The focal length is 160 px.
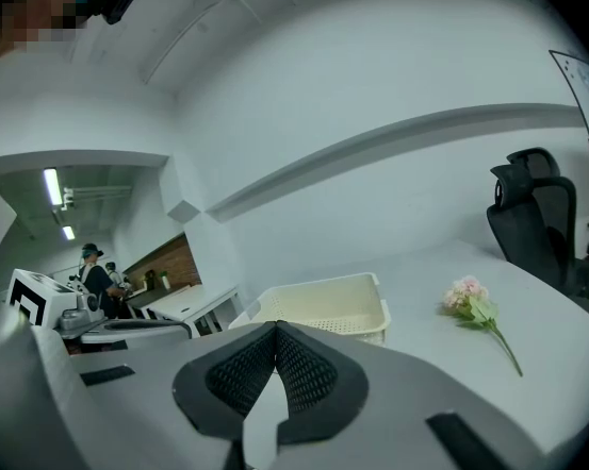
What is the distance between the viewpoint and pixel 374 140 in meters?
0.926

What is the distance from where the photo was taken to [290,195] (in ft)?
3.915

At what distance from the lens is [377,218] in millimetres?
1008

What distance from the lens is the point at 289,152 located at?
100.4 cm

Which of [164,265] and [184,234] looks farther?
[164,265]

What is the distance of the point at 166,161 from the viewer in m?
1.224

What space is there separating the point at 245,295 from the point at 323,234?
1.008 metres

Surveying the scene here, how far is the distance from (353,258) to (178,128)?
2143mm

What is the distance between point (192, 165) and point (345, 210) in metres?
1.455

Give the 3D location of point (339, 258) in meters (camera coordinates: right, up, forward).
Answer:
(0.324, -0.171, 1.144)

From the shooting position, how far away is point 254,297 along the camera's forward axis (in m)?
1.495

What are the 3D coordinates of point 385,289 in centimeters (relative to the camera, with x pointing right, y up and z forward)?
(35.0, -20.7, 56.4)

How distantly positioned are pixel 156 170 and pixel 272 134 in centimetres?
179.4

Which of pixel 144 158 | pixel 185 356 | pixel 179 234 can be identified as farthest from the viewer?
pixel 179 234

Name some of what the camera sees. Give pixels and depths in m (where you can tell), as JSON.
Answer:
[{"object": "basket", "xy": [326, 308], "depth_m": 0.504}, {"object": "flowers", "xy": [468, 297]}]

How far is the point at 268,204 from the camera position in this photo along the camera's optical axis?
1266mm

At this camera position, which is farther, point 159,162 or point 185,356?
point 159,162

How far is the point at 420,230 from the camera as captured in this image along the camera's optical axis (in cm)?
91.5
